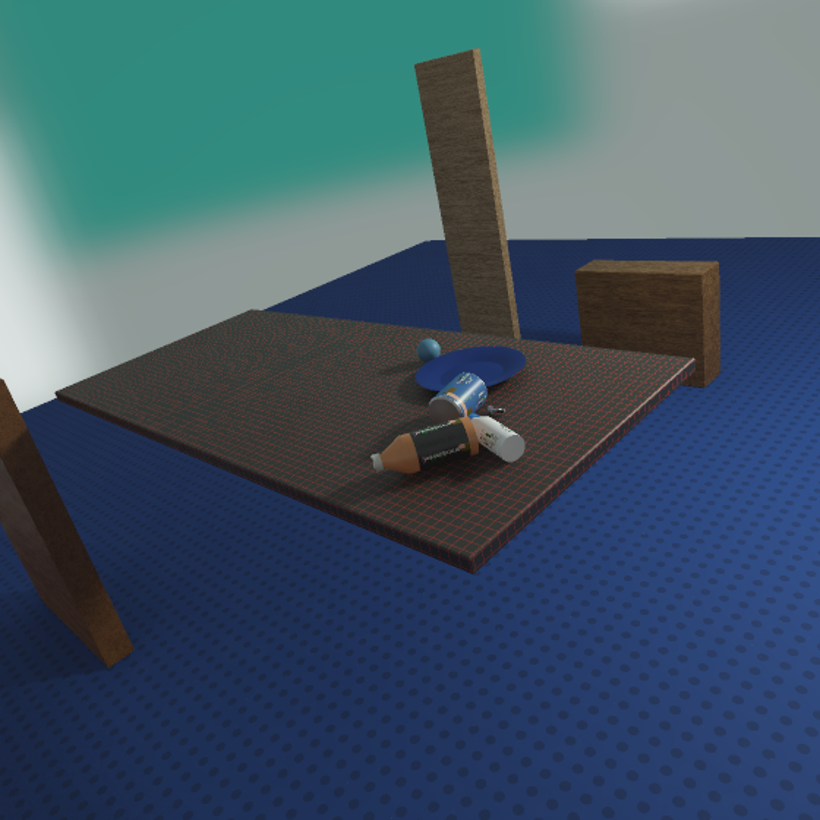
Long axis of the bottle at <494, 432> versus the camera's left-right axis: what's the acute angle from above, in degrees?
65°
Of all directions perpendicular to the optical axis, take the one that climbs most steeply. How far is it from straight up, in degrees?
24°
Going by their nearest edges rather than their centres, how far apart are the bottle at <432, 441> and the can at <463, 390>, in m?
0.042 m
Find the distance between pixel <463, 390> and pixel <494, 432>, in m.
0.152 m
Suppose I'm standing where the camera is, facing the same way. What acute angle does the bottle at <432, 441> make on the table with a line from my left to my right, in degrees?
13°
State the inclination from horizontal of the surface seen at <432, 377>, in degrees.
18°
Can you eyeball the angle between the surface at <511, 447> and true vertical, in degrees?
1°
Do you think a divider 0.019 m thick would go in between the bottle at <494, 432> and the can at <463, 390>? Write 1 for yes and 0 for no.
0
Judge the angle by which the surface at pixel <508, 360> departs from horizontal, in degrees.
18°
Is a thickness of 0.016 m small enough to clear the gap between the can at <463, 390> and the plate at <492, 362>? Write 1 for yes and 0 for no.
1
